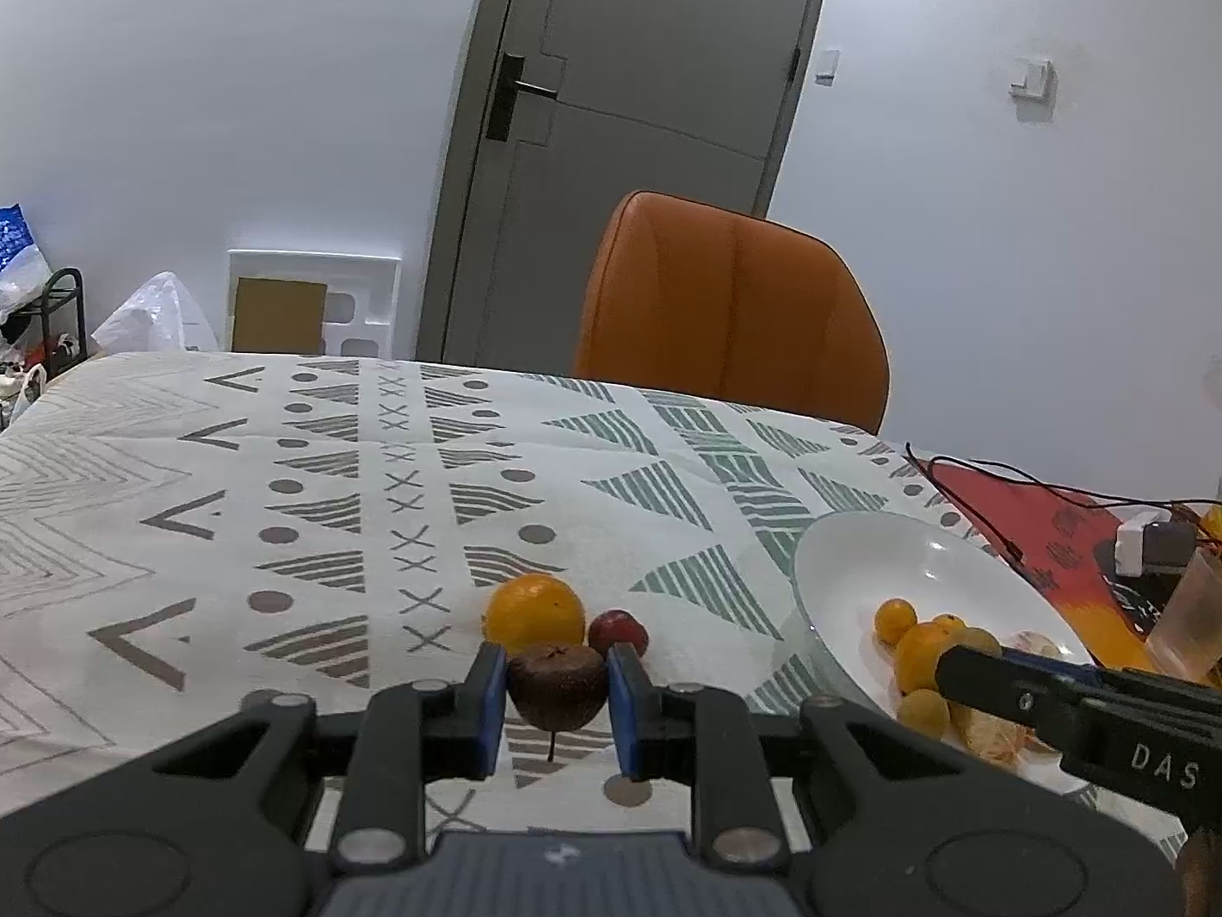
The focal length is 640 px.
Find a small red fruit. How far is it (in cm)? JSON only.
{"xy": [607, 625], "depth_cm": 25.6}
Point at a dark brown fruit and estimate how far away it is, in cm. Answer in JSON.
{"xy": [559, 687], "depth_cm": 13.5}
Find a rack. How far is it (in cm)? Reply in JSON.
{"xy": [58, 295], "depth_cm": 126.4}
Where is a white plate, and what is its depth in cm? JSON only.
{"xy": [856, 559], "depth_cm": 33.4}
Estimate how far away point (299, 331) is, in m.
1.536
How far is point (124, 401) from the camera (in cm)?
35.3
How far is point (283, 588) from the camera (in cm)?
25.0
